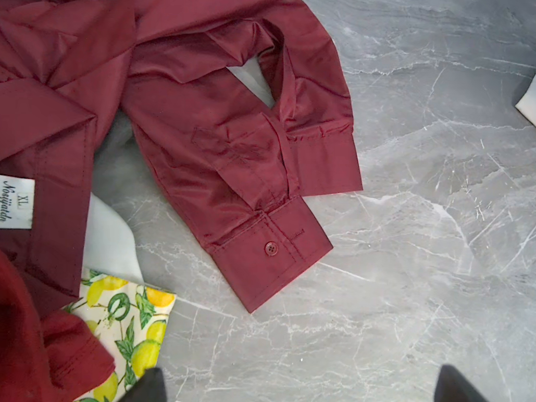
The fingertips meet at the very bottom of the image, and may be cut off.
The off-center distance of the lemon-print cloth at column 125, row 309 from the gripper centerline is 13.6 cm left.
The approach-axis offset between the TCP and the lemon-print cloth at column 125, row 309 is 14.2 cm.
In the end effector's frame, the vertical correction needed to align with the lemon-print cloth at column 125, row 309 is 11.2 cm down.
